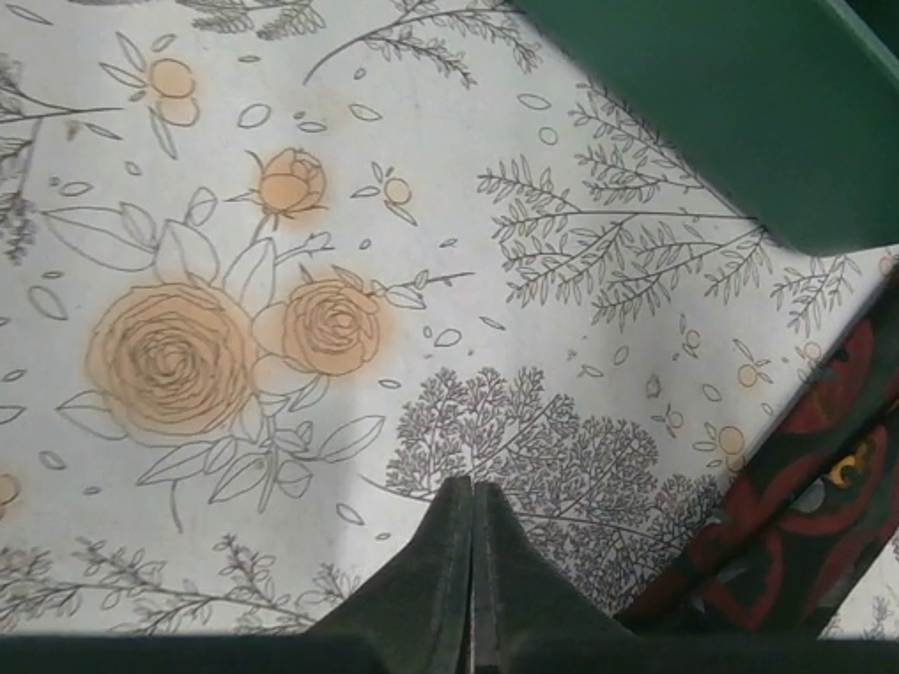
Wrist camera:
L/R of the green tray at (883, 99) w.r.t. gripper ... right
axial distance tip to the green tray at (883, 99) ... 10.0 cm
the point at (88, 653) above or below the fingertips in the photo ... below
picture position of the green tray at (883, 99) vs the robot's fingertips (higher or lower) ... higher
